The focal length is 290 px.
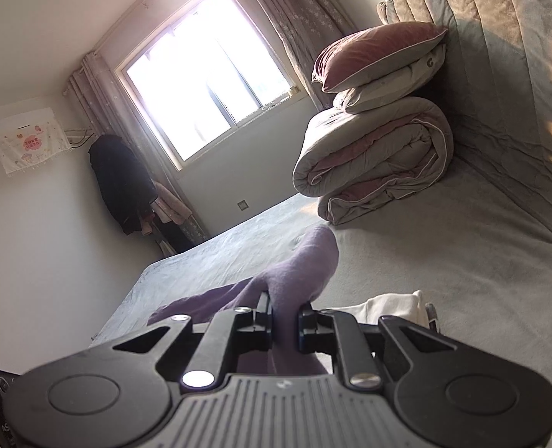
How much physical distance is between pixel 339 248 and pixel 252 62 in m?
2.188

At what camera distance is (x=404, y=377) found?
5.5 cm

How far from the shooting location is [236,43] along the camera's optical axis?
2223mm

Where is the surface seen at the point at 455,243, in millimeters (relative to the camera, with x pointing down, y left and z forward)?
(39, -369, 503)

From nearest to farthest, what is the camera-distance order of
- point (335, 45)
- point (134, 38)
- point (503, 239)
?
point (503, 239) < point (335, 45) < point (134, 38)

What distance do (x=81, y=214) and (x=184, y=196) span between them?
106.1 cm

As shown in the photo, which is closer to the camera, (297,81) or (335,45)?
(335,45)

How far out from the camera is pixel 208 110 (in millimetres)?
2535

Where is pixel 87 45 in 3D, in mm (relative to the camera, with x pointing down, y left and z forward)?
(-1797, 1890, 1963)

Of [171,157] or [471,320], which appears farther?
[171,157]

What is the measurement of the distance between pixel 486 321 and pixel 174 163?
2.802 metres

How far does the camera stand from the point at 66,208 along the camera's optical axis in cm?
205.5

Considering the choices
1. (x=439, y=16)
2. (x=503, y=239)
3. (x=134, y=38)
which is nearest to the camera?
(x=503, y=239)

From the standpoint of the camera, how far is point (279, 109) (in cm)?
230.4

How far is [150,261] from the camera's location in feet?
8.961

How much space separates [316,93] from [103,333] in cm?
216.8

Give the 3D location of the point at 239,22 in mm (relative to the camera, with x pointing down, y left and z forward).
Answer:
(-1841, 341, 2122)

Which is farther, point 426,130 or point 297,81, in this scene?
point 297,81

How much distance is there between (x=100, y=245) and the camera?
2.278m

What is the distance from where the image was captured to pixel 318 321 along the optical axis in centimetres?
9.8

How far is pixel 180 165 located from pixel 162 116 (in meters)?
0.564

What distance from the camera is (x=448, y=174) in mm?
721

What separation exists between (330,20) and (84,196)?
266.4cm
